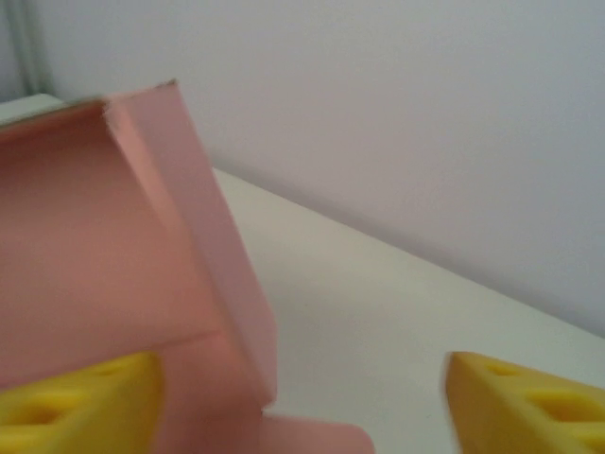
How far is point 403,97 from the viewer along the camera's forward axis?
457 millimetres

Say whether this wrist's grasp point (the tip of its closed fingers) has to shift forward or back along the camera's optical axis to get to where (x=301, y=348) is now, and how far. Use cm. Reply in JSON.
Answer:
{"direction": "forward", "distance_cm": 27.3}

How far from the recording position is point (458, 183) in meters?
0.489

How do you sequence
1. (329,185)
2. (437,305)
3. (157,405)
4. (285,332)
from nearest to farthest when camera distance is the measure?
1. (157,405)
2. (285,332)
3. (437,305)
4. (329,185)

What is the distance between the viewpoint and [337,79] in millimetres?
478

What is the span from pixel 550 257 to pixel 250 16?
51.1 cm

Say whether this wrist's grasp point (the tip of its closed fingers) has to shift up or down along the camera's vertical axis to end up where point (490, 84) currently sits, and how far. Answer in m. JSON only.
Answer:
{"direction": "up", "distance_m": 0.195}

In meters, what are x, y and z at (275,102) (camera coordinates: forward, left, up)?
(0.532, 0.042, 0.179)

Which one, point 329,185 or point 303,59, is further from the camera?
point 329,185

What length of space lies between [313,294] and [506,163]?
0.938 ft

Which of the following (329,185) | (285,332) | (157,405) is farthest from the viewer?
(329,185)

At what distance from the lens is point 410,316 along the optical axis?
1.410 feet

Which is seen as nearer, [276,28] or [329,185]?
[276,28]

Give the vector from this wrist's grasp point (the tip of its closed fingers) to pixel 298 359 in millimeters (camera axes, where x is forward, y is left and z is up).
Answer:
(263, 7, -93)

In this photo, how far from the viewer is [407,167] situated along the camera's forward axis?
0.506 m

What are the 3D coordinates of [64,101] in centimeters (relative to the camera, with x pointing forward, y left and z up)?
(68.2, 44.8, 23.3)

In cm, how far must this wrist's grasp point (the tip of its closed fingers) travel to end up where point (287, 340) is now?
28.8

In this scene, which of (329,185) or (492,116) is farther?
(329,185)

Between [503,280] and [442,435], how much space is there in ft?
0.928

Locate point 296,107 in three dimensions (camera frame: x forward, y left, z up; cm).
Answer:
(52.3, 1.2, 16.9)

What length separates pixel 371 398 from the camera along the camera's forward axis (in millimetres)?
341

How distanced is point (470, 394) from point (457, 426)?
1.3 centimetres

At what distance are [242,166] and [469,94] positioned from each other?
34.8 cm

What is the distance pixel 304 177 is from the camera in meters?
0.580

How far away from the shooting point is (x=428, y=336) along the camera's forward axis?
1.355 ft

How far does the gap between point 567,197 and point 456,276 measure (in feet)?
0.542

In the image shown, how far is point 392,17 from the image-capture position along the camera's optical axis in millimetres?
412
